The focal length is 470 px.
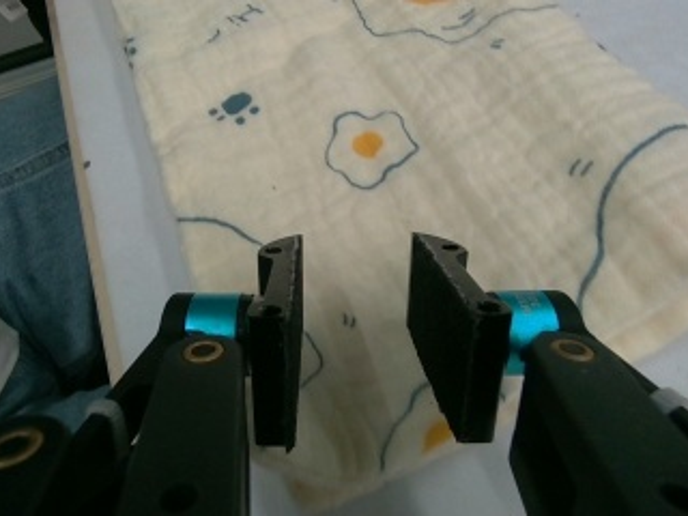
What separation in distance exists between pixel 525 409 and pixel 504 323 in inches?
0.49

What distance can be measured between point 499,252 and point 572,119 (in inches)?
2.09

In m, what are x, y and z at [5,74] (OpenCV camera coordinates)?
(-0.865, -0.471, 1.123)

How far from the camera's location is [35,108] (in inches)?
11.70

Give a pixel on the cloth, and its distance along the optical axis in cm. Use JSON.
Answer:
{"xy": [456, 160], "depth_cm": 14.2}

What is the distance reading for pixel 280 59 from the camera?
0.172 metres

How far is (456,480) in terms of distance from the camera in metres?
0.101

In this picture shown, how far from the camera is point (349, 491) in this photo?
102 millimetres

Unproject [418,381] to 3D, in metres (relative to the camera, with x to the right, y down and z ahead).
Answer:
(0.017, 0.029, 0.112)

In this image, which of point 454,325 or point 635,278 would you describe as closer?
point 454,325

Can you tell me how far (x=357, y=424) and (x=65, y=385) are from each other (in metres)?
0.254

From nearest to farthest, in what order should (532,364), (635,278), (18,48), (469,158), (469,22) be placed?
(532,364)
(635,278)
(469,158)
(469,22)
(18,48)

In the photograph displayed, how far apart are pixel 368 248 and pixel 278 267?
0.050 m

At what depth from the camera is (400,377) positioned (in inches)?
4.43

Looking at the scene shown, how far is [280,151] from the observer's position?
0.493 feet

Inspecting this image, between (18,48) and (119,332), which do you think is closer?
(119,332)

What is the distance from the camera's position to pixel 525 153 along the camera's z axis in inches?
5.56

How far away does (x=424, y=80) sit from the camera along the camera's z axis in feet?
0.524
